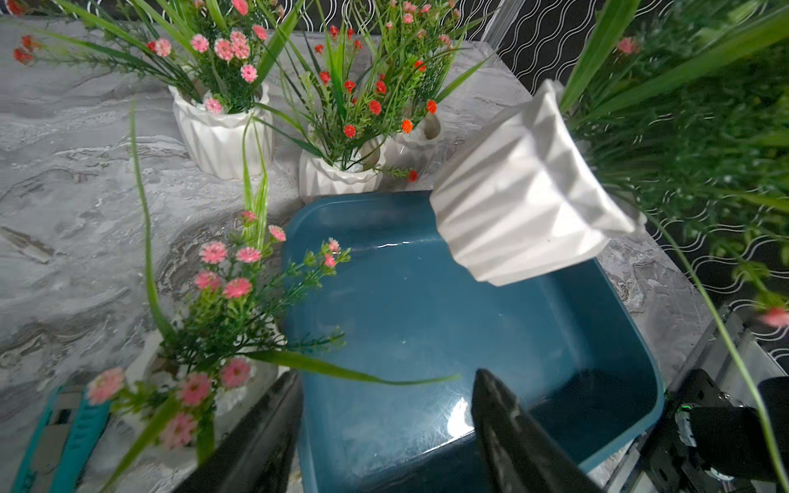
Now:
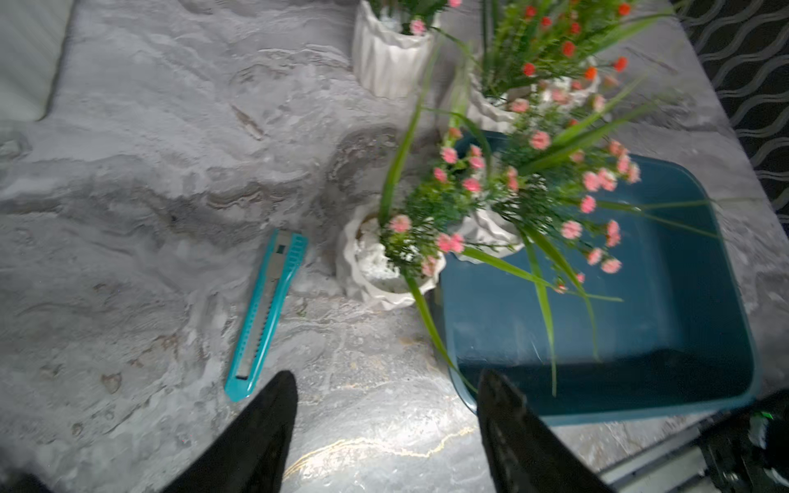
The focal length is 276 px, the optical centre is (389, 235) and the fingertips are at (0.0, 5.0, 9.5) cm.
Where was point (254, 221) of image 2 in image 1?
[25, 383]
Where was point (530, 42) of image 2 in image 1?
[344, 105]
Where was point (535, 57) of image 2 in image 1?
[356, 118]
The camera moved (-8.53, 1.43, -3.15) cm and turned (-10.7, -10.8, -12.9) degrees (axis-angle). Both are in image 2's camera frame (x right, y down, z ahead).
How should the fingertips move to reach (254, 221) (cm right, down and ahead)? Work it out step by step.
In image 1: (25, 383)
Lens distortion: small
Corrected for the turn = (25, 383) rotated by (10.7, 10.8, 12.9) degrees = (140, 243)
Parallax in x = 140 − 254 = -114 px
Pixels from centre = 140 − 389 = -249 px
Depth = (focal length × move right − pixels from centre × move ahead) ÷ parallax = (276 × (-8.53) − (-249) × (-3.15)) ÷ (-114) = (-2354.28 − 784.35) ÷ (-114) = -3138.63 ÷ (-114) = 27.5 cm
Right of the camera = (x − centre x) × depth ÷ focal length = (254 − 389) × 27.5 ÷ 276 = -13.5 cm
Down from the camera = (y − centre y) × depth ÷ focal length = (221 − 235) × 27.5 ÷ 276 = -1.4 cm
Offset = (right, down, depth) − fingertips = (-13.5, -1.4, 27.5) − (0.0, 5.0, 9.5) = (-13.5, -6.4, 18.0) cm
Between the fingers? no
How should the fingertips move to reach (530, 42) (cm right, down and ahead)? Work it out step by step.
In image 1: (344, 105)
Lens distortion: small
Corrected for the turn = (344, 105) rotated by (10.7, 10.8, 12.9) degrees = (434, 34)
Parallax in x = 434 − 530 = -96 px
Pixels from centre = 434 − 389 = 45 px
Depth = (focal length × move right − pixels from centre × move ahead) ÷ parallax = (276 × (-8.53) − 45 × (-3.15)) ÷ (-96) = (-2354.28 − (-141.75)) ÷ (-96) = -2212.53 ÷ (-96) = 23.0 cm
Right of the camera ≈ 11.8 cm
Down from the camera ≈ -15.1 cm
Offset = (right, down, depth) − fingertips = (11.8, -15.1, 23.0) − (0.0, 5.0, 9.5) = (11.8, -20.1, 13.5) cm
Between the fingers? no
